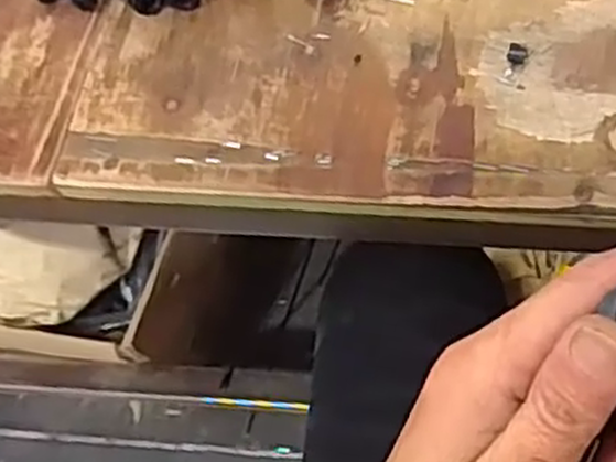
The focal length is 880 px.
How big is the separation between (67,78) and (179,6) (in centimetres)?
6.7

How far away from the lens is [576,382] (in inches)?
8.21

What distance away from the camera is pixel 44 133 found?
476mm

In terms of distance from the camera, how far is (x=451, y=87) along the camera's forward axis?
1.426 ft

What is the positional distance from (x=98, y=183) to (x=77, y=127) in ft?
0.107

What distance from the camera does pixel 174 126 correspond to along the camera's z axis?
1.506ft

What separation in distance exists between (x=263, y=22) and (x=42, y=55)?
0.115 metres

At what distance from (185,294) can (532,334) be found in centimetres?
85.7

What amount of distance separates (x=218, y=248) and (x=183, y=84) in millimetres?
653

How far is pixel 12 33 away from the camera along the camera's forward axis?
19.88 inches

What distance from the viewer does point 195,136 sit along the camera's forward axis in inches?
17.91

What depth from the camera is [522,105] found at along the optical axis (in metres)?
0.423

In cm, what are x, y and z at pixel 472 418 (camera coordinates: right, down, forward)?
(4.3, 4.9, 22.7)

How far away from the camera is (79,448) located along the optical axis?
1.186 metres

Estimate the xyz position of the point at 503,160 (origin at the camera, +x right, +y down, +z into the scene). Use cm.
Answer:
(9.5, -3.4, 41.3)

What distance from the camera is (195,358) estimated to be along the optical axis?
44.91 inches

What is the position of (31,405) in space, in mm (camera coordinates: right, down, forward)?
(-326, 212, 1213)
